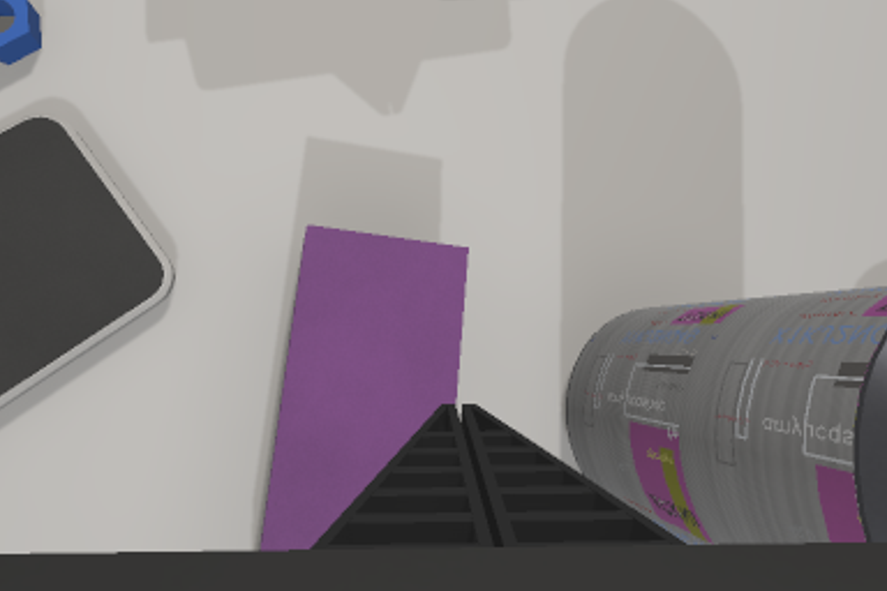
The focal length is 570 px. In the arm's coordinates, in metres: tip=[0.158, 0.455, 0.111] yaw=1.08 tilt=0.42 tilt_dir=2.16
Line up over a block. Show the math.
Block: pixel (359, 370)
Where the gripper would land: (403, 392)
Offset right in the image ≈ -0.012 m
Offset up in the image ≈ 0.006 m
Image right, in the arm's axes = (cos(yaw), sin(yaw)) = (cos(1.08), sin(1.08)) = (0.471, 0.882)
Image up, in the arm's axes = (-sin(yaw), cos(yaw)) = (-0.882, 0.471)
Move = offset right * image right + offset up * image up = -0.012 * (0.471, 0.882) + 0.006 * (-0.882, 0.471) = (-0.011, -0.008) m
Goal = tip + move = (0.158, 0.455) + (-0.011, -0.008) = (0.147, 0.447) m
Distance to move = sqrt((-0.011)^2 + (-0.008)^2) = 0.014 m
Lined up already (within 0.02 m)? 0.014 < 0.02, so yes
